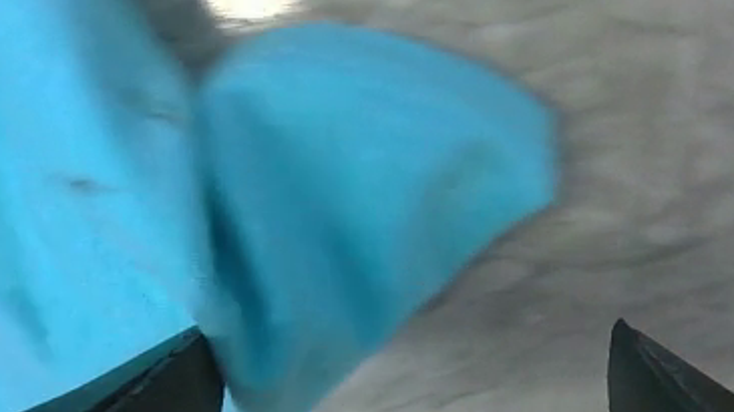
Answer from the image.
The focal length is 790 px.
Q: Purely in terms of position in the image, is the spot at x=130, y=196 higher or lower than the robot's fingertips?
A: higher
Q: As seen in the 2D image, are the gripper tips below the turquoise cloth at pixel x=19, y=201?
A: yes
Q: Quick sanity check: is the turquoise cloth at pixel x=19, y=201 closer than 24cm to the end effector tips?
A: yes
